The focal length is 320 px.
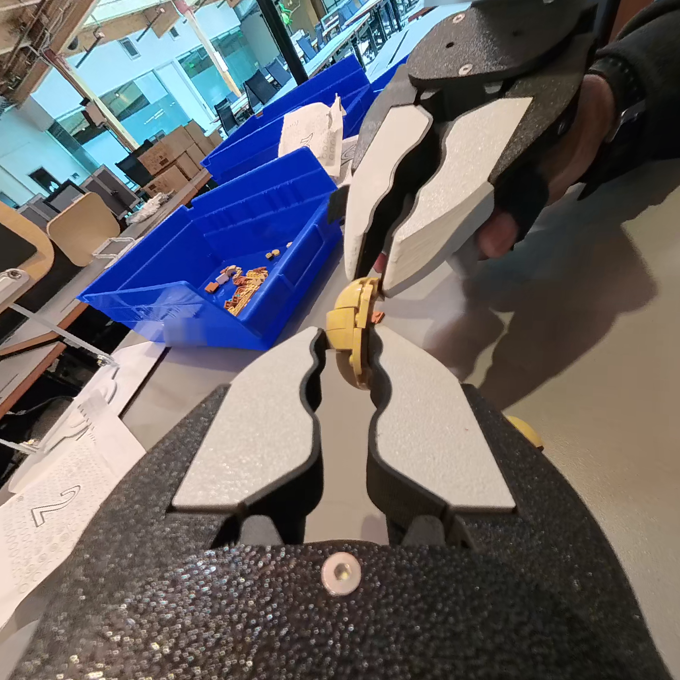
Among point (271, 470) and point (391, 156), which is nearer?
point (271, 470)

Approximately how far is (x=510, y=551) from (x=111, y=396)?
493 millimetres

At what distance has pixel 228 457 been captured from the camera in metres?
0.071

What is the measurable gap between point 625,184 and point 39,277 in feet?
2.085

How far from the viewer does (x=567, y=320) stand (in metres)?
0.187

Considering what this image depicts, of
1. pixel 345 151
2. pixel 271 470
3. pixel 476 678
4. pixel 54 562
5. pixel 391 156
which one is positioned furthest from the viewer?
pixel 345 151

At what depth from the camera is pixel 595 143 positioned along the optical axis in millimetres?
186

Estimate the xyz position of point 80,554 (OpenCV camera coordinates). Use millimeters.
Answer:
(-44, 37, 54)

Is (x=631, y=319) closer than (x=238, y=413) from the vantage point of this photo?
No

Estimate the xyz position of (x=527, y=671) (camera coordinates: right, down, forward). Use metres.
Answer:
(0.023, 0.042, 0.038)

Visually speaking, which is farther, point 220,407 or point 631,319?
point 631,319

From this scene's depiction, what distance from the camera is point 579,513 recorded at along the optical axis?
59 millimetres

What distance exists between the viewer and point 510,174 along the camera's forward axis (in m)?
0.124

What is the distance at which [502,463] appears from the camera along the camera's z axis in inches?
2.70

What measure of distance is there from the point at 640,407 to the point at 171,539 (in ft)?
0.616

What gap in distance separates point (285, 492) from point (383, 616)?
2.9 cm

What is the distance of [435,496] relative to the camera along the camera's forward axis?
0.062 m

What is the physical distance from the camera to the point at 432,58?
6.29 inches

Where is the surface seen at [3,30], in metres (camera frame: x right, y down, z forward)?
(-4.829, -4.411, 4.923)

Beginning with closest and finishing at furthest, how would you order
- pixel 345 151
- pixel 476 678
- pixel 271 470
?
pixel 476 678 → pixel 271 470 → pixel 345 151

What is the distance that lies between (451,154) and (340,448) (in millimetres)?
170

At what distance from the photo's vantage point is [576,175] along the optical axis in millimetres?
187

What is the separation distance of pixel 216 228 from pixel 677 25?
506mm
